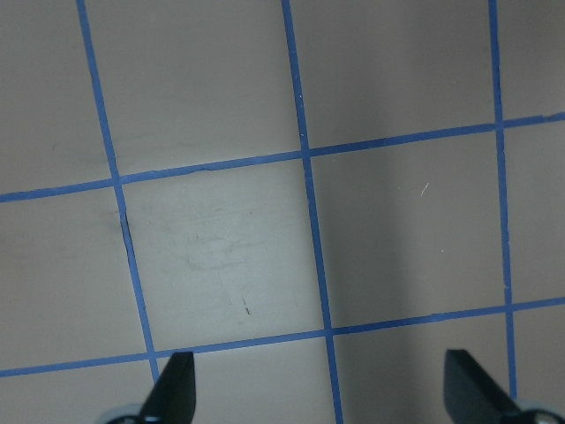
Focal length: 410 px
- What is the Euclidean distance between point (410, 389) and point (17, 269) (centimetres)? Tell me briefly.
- Looks like 54.9 centimetres.
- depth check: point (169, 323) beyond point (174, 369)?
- Yes
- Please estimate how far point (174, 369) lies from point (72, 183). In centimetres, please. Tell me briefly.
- About 45.9 centimetres, straight-line.
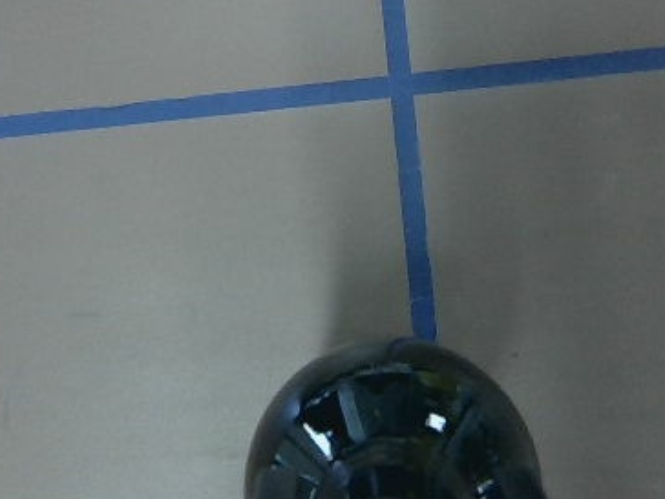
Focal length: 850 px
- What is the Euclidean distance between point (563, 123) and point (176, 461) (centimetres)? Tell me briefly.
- Looks like 21.9 centimetres.
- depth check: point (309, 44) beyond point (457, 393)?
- Yes
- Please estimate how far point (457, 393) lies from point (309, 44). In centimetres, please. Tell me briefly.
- About 21.7 centimetres, straight-line.
